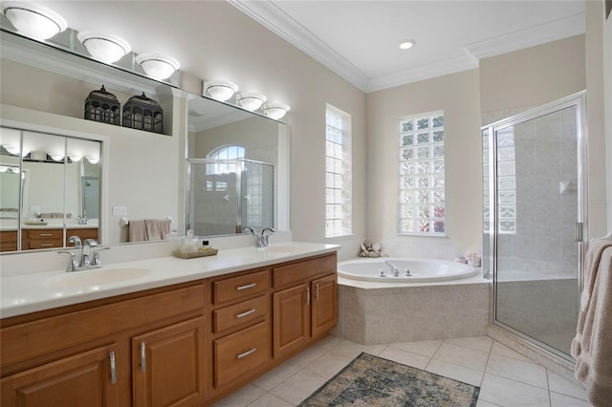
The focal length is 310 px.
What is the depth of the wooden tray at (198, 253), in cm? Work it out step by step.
Opposite edges: (172, 255), (218, 252)
Real size ≈ 29.1 cm
Size in the image = √((218 - 172)² + (255 - 252)²) = 46 px
Depth = focal length × real size / size in the image = 310 × 29.1 / 46 = 196.1 cm
